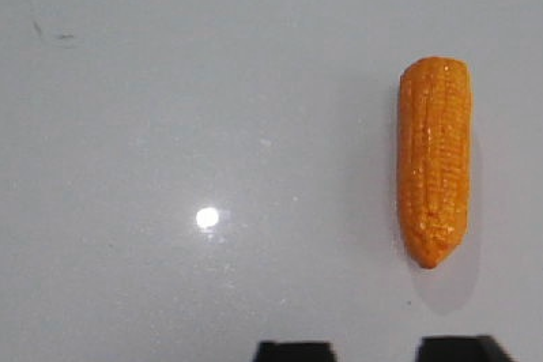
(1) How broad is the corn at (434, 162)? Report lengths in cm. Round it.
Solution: Probably around 4 centimetres.
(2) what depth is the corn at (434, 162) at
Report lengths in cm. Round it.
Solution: The corn at (434, 162) sits about 36 centimetres away.
